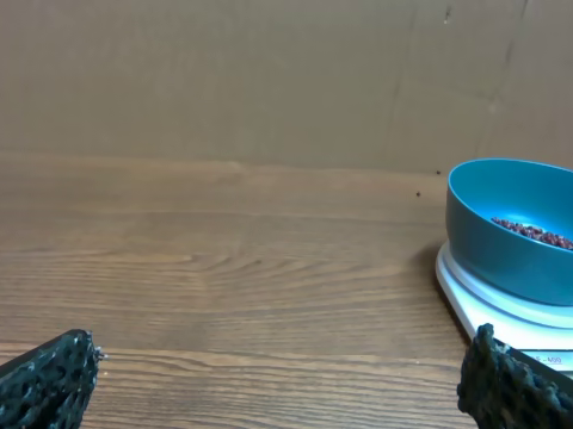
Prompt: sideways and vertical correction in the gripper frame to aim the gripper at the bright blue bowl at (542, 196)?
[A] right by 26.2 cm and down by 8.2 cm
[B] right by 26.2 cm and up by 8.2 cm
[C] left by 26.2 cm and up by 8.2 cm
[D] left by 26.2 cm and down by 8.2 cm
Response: [A]

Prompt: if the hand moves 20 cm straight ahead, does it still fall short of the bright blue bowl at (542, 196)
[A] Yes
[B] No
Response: [A]

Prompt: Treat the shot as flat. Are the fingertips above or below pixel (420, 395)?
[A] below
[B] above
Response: [B]

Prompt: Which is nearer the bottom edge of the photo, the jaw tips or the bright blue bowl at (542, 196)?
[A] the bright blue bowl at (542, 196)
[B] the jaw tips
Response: [B]

